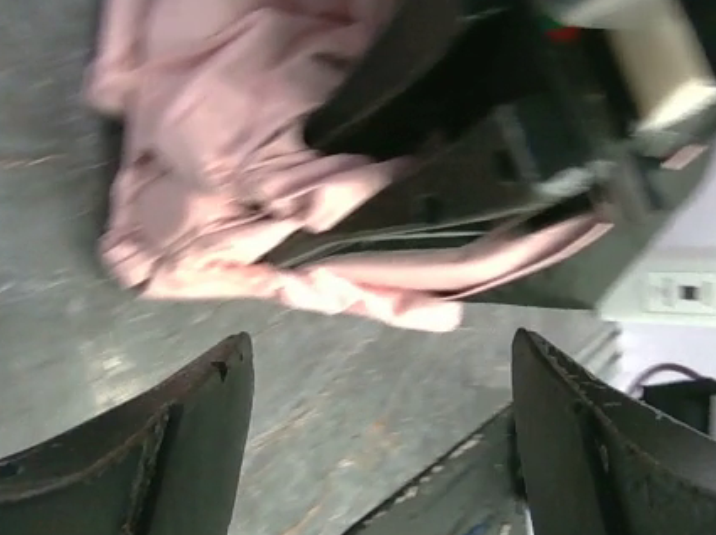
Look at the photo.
<question>Distance between the surface at (236, 175) and the surface at (85, 402) please
Answer in millimetres. Roughly is fine.</question>
<answer>79</answer>
<question>Range to the surface at (113, 389)? Answer in millimetres. Roughly is fine.</question>
<answer>195</answer>
<question>is the surface at (403, 59) further away than 90 mm from cam</question>
<answer>Yep.</answer>
<question>What depth would a depth sensor at the camera report for the surface at (566, 164)? Answer in millimetres. Roughly is fine.</question>
<answer>133</answer>
